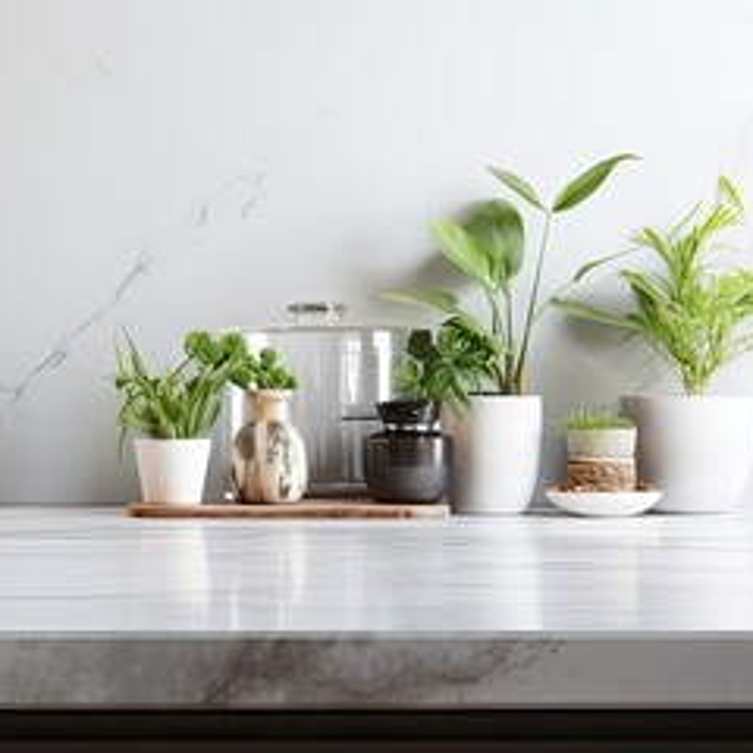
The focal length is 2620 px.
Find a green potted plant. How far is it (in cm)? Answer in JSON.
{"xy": [506, 324], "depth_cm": 340.4}
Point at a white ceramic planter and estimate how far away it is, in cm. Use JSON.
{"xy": [698, 447], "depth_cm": 326.2}
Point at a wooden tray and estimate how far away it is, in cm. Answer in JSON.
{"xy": [293, 509], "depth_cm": 316.1}
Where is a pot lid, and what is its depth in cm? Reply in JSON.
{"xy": [321, 321], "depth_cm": 333.8}
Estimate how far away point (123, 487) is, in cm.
343.3
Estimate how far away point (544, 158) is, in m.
3.406
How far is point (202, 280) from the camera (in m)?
3.423
